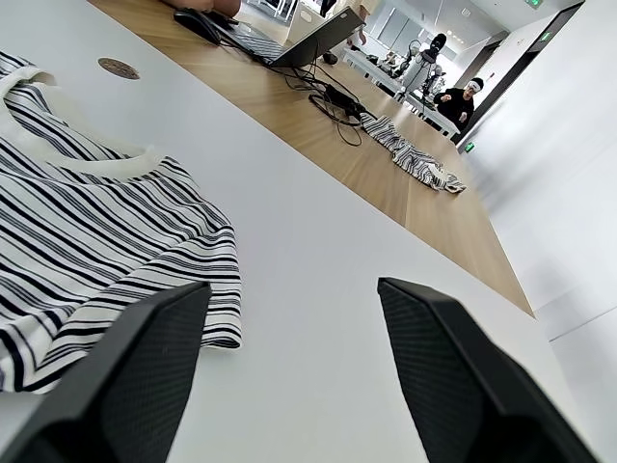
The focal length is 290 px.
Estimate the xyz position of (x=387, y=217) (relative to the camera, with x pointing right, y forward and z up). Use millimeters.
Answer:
(133, 475, 58)

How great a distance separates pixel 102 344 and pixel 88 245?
0.518 feet

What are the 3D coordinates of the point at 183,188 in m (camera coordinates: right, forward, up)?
(-0.109, 0.263, 0.058)

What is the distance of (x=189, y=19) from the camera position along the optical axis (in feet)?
2.01

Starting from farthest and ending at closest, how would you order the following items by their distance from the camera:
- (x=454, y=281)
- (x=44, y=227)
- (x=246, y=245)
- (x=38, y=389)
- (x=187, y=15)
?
1. (x=187, y=15)
2. (x=454, y=281)
3. (x=246, y=245)
4. (x=44, y=227)
5. (x=38, y=389)

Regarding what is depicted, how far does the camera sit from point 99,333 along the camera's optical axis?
0.15 metres

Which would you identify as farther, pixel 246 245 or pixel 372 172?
pixel 372 172

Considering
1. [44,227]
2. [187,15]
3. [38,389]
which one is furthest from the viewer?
[187,15]

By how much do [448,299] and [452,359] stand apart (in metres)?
0.02

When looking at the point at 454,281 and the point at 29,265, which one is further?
the point at 454,281

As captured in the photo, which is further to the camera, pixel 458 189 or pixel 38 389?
pixel 458 189

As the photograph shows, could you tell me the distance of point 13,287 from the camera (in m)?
0.14

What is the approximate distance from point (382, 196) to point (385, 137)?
1.225 feet

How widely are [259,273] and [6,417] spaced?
16.8 cm

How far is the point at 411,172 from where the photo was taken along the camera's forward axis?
0.75 meters

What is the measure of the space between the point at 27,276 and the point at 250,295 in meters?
0.13

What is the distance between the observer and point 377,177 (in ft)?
1.97

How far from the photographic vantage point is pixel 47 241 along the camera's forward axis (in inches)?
6.79

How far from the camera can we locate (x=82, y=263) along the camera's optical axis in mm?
175

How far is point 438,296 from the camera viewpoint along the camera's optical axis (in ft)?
0.25

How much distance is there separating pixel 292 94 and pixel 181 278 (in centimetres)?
61.9

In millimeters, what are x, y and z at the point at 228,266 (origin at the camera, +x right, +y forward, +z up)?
(-61, 228, -11)

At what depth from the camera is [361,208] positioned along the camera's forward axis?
0.45 meters
